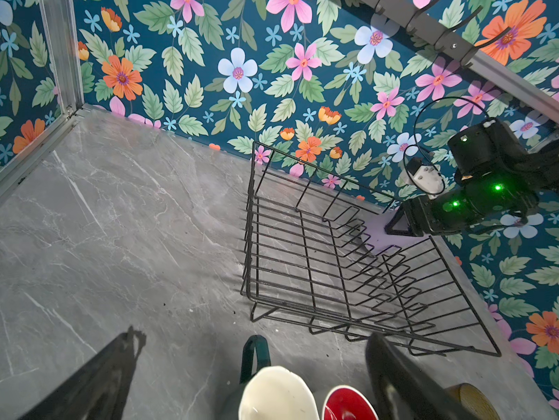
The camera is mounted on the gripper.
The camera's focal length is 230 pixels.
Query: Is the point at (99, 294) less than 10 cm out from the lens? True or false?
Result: False
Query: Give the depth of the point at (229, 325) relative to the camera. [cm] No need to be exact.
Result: Close to 35 cm.
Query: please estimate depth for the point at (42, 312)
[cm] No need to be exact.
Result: Approximately 25 cm.
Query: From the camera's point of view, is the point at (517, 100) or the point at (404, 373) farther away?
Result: The point at (517, 100).
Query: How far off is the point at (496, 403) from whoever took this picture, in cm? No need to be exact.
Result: Somewhere near 52 cm.
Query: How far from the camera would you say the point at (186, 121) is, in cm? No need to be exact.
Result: Its depth is about 59 cm.
